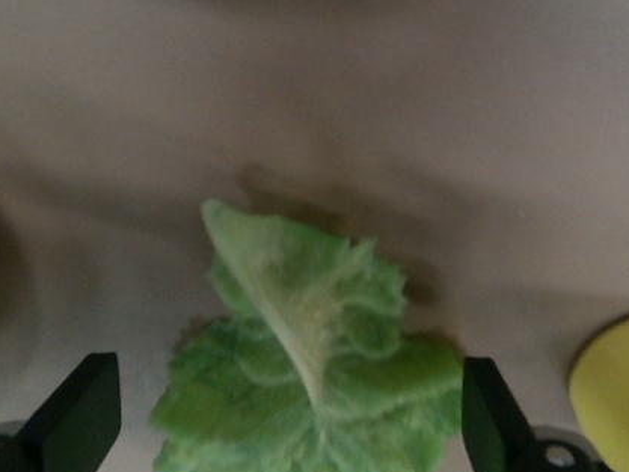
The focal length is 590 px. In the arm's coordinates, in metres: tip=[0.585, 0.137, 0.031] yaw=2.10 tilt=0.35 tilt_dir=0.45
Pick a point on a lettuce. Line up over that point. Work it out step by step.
Lettuce: pixel (299, 409)
Spot straight below the gripper: (300, 338)
Offset right in the image ≈ -0.002 m
Offset up in the image ≈ -0.038 m
Image right, in the arm's axes = (cos(yaw), sin(yaw)) = (cos(2.10), sin(2.10)) = (-0.505, 0.863)
Image up, in the arm's axes = (-sin(yaw), cos(yaw)) = (-0.863, -0.505)
Move = offset right × image right + offset up × image up = -0.002 × (-0.505, 0.863) + (-0.038) × (-0.863, -0.505) = (0.034, 0.017) m
New position = tip + move = (0.585, 0.137) + (0.034, 0.017) = (0.619, 0.154) m
Distance to move = √(0.034² + 0.017²) = 0.038 m
Already lined up (within 0.02 m)? 0.038 ≥ 0.02, so no
